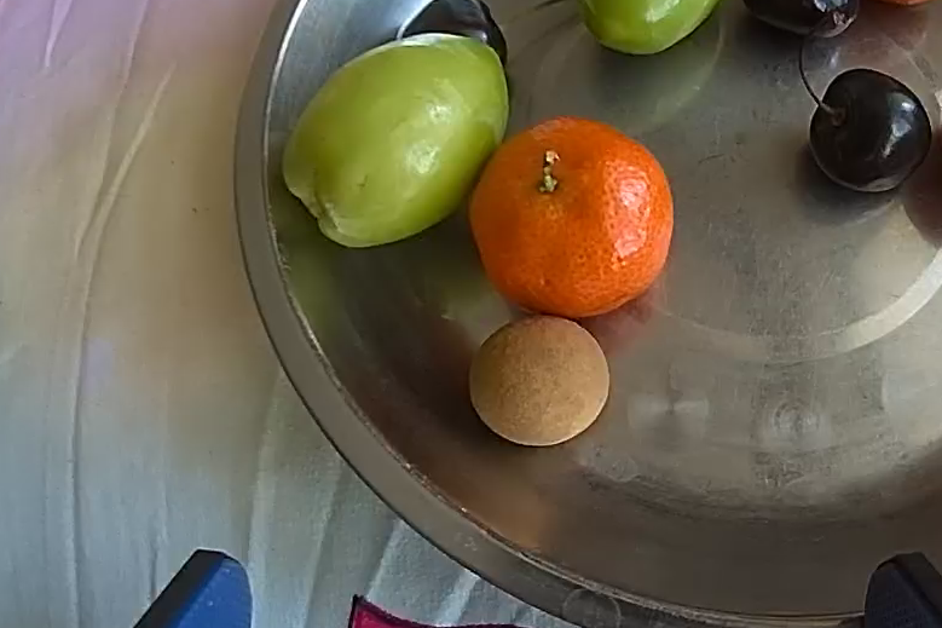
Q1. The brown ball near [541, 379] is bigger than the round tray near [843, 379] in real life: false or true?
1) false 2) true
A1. 1) false

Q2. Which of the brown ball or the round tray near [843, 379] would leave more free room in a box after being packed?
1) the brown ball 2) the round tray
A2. 1) the brown ball

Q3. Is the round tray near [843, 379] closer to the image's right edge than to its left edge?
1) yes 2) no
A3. 1) yes

